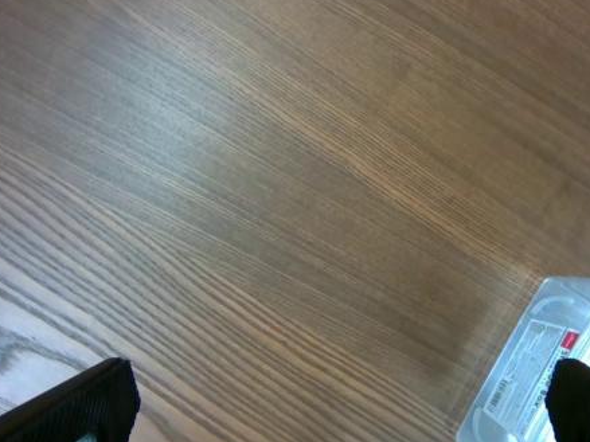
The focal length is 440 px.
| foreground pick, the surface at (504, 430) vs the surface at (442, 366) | surface at (504, 430) |
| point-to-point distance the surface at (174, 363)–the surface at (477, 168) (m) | 0.279 |
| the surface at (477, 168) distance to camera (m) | 0.342 |
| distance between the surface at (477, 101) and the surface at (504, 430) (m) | 0.249 |
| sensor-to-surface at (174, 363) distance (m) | 0.329 |
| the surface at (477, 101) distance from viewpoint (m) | 0.344 |
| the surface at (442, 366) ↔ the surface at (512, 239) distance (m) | 0.118 |
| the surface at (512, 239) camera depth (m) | 0.341 |
